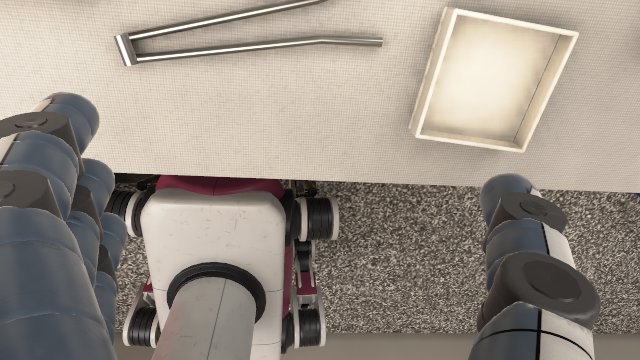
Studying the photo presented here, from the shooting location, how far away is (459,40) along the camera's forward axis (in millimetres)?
381

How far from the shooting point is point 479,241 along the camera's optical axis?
144.3cm

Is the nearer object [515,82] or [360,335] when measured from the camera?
[515,82]

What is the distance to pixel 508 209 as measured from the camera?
114mm

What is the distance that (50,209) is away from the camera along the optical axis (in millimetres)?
70

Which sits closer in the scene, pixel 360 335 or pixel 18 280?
pixel 18 280

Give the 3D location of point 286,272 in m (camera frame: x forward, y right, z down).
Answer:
(0.828, -0.075, 0.206)

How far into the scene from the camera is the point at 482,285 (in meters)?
1.56

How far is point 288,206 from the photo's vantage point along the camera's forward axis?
73.5 cm

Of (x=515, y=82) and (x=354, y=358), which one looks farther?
(x=354, y=358)

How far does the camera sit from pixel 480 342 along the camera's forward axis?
0.08m

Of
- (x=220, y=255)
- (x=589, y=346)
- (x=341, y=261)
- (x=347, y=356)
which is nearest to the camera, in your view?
(x=589, y=346)

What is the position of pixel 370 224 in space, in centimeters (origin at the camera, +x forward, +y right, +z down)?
(137.5, 18.7, 16.5)

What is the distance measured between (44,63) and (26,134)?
37.1 centimetres

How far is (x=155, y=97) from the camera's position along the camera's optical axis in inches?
15.59

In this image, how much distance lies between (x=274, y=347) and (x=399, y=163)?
59.6 centimetres

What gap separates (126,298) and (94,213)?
1.61 meters

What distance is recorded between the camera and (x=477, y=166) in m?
0.46

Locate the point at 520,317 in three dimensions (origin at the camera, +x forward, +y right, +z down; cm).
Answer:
(7.8, 4.2, 2.9)

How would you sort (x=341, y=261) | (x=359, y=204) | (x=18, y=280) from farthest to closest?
1. (x=341, y=261)
2. (x=359, y=204)
3. (x=18, y=280)

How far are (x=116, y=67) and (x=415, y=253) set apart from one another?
50.66 inches

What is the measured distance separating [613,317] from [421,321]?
89.7 cm

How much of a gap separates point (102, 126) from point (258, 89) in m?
0.18
